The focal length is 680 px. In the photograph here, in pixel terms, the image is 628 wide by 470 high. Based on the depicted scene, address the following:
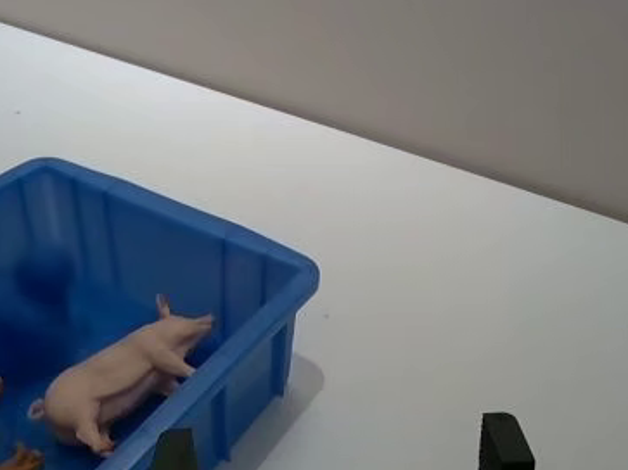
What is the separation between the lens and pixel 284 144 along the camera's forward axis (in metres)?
0.56

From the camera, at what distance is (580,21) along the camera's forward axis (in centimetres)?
46.7

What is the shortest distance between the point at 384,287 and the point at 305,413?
11.4cm

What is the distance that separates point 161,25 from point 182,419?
1.600ft

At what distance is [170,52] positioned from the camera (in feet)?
2.14

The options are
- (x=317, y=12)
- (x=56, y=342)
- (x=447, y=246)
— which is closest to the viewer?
(x=56, y=342)

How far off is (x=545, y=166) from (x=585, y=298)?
5.37 inches

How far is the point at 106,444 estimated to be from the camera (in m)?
0.28

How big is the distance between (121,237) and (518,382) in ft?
0.74

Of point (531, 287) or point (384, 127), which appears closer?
point (531, 287)

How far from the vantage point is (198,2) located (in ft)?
2.00

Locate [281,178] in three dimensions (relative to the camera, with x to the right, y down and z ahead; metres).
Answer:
(-0.025, -0.042, 0.514)

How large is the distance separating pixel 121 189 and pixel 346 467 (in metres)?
0.18

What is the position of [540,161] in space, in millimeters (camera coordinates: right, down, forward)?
(175, -56, 528)

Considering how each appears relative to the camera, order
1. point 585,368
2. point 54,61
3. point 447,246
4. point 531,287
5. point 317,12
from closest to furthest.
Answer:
1. point 585,368
2. point 531,287
3. point 447,246
4. point 317,12
5. point 54,61

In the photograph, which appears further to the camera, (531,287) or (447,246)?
(447,246)

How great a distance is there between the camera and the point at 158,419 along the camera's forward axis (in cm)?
23.6

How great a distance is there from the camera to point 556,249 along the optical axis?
469 mm

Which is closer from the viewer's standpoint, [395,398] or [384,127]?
[395,398]

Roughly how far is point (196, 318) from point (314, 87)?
0.29 meters

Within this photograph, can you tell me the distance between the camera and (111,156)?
52.1 cm

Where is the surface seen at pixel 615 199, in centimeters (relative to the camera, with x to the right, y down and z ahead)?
(22.7, -2.7, 51.3)

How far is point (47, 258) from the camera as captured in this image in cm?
38.6
